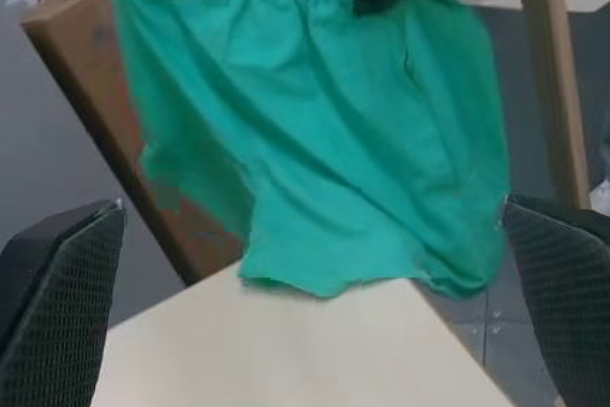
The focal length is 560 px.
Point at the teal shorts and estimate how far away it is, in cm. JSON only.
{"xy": [297, 107], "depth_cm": 49.3}
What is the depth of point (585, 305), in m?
0.079
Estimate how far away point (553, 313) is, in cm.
8.9
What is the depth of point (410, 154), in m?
0.483
